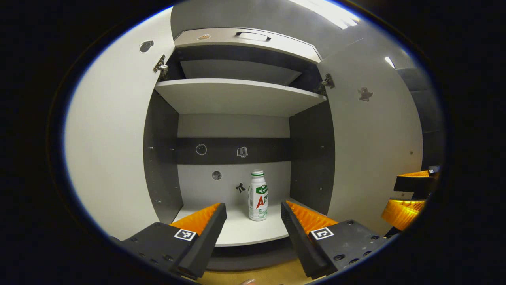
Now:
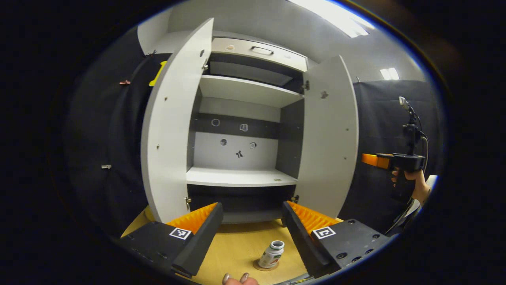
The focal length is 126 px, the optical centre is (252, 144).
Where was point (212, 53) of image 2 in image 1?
[176, 48]
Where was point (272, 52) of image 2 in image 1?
[268, 37]
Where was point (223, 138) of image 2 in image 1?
[215, 170]
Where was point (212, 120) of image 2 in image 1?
[196, 146]
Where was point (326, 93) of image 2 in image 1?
[366, 90]
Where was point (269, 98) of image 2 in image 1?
[273, 105]
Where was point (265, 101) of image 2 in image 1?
[267, 110]
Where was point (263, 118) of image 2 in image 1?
[267, 134]
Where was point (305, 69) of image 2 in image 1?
[318, 59]
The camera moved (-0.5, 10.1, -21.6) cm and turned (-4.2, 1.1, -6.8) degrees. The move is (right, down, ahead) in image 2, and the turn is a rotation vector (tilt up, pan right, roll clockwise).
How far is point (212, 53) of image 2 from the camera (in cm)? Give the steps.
Same point in image 1: (176, 48)
Lens distortion: too large to triangulate
Estimated depth ≈ 41.6 cm
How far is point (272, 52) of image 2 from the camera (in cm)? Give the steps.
Same point in image 1: (268, 37)
Lens distortion: too large to triangulate
Estimated depth ≈ 46.6 cm
